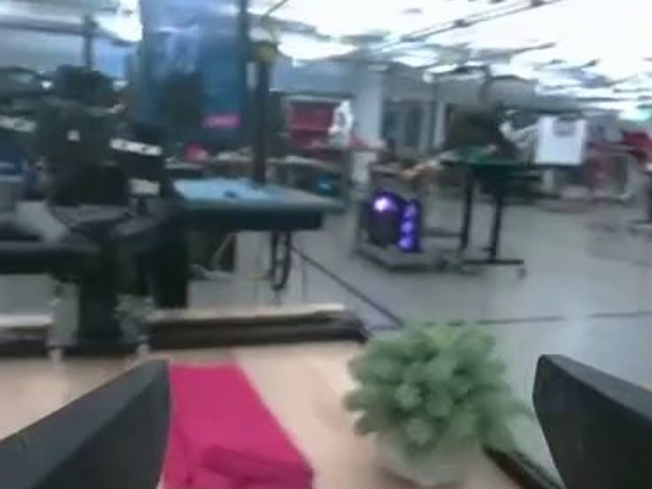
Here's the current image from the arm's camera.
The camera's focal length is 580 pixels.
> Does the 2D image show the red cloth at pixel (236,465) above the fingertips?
no
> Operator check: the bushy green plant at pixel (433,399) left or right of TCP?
right
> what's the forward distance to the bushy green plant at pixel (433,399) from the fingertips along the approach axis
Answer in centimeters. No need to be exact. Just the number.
29
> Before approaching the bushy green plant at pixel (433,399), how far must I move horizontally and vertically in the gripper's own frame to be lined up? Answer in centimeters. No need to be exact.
right by 9 / down by 19
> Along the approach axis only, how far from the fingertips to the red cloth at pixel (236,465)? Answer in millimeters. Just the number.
303
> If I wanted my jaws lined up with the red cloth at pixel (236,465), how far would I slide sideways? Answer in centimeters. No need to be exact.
left by 6
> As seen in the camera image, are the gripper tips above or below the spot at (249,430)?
above
